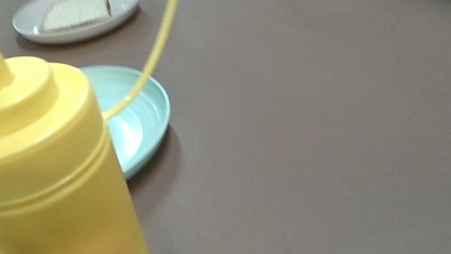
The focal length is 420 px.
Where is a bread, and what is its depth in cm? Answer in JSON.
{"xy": [82, 9], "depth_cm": 64.2}
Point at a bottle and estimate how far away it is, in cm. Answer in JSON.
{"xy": [17, 142], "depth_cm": 12.2}
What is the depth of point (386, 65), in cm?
41.7
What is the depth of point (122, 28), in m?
0.600
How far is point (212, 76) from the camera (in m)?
0.457
